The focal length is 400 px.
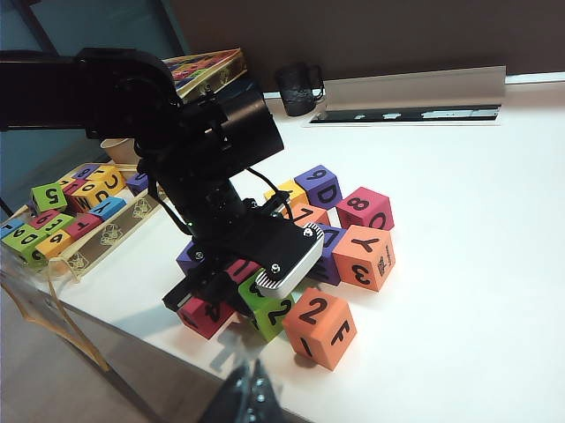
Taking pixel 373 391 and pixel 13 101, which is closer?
pixel 13 101

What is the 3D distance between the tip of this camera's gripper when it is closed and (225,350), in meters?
0.39

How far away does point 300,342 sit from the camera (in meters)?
0.41

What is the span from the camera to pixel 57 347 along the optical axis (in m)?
1.61

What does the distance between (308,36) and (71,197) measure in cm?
60.9

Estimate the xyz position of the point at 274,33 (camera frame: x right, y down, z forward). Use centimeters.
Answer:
(-2.9, -40.4, 92.2)

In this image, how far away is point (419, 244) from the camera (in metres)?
0.50

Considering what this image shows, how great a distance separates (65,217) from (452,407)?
0.70 meters

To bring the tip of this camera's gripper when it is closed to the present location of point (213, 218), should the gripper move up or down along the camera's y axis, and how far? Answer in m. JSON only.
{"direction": "up", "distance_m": 0.029}

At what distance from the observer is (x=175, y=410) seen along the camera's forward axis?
4.106 ft

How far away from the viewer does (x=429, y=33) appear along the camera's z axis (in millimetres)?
759

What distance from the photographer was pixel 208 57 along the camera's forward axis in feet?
3.33

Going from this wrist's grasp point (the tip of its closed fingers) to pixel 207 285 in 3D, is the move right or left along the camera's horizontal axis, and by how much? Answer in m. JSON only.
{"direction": "left", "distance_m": 0.063}

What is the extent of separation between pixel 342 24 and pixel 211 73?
12.25 inches

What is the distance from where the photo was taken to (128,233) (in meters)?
0.73

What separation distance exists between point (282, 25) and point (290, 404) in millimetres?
789

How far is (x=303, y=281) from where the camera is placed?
512 mm

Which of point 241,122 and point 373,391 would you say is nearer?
point 241,122

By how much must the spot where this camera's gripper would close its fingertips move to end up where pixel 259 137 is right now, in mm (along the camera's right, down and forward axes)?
(-15, -100, 246)

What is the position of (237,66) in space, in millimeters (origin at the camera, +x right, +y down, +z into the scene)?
(-123, -355, 992)

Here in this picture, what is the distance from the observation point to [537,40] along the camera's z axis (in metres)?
0.68

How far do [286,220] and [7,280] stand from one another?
708 mm

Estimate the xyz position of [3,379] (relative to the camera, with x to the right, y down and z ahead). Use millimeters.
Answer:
(-1106, 659, 1552)

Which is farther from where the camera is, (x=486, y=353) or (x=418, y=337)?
(x=418, y=337)

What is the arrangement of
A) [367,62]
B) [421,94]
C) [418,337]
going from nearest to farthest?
[418,337]
[421,94]
[367,62]

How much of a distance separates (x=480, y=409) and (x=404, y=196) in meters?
0.31

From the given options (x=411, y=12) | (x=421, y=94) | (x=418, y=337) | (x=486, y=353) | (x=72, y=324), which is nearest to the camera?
(x=486, y=353)
